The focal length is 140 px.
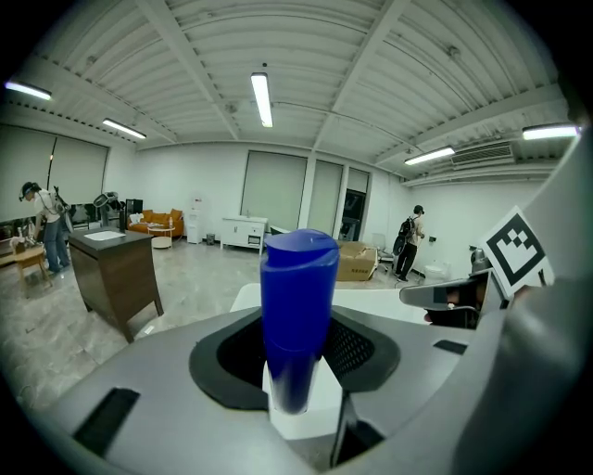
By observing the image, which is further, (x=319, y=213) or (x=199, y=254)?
(x=319, y=213)

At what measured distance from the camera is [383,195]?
11.200ft

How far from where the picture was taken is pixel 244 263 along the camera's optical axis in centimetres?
245.1

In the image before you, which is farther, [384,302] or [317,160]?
[317,160]

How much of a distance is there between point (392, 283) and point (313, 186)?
2.889 meters

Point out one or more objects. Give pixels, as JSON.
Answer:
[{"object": "bottle", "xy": [296, 316]}]

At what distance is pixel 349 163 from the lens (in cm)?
330.7

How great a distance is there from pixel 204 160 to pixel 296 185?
2.487m

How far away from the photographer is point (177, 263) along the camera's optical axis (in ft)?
6.207

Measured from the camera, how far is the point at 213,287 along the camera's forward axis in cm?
154.0

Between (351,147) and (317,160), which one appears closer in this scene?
(351,147)

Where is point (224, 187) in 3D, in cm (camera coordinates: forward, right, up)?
(314.2, -166.4, 128.8)

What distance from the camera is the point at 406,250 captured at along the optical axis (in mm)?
2578

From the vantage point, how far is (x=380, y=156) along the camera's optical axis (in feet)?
9.174

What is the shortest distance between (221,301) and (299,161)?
11.370 feet

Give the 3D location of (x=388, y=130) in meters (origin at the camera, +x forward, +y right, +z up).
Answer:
(1.846, 1.767, 2.001)

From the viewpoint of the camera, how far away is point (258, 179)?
3.303 metres

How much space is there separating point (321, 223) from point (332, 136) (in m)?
2.096
